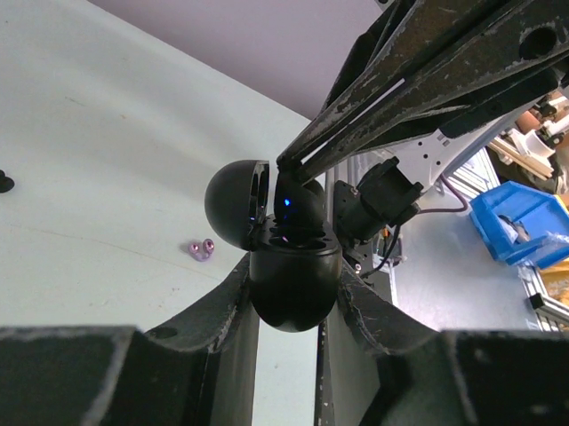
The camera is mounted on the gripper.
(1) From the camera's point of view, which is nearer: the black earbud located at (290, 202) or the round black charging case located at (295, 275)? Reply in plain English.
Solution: The round black charging case is in front.
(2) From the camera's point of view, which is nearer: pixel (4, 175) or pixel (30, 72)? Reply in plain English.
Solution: Pixel (4, 175) is in front.
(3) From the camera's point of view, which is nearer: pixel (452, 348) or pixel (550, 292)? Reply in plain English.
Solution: Pixel (452, 348) is in front.
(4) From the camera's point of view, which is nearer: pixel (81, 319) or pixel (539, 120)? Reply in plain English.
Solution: Pixel (81, 319) is in front.
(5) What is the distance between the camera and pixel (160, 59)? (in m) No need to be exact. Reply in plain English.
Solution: 0.66 metres or so.
